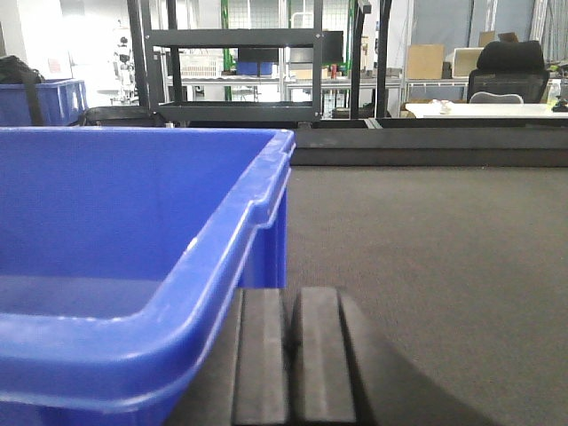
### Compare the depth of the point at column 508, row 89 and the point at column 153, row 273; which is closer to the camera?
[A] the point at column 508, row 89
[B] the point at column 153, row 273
B

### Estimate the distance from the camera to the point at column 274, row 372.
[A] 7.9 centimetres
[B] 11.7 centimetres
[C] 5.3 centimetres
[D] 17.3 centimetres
A

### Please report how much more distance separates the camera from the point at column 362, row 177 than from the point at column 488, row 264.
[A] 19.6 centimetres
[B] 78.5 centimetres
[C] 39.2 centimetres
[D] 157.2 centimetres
C

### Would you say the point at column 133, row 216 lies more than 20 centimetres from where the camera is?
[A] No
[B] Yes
B

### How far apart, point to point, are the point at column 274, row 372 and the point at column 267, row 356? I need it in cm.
0.4 centimetres

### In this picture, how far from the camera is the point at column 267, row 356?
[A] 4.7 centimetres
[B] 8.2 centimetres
B

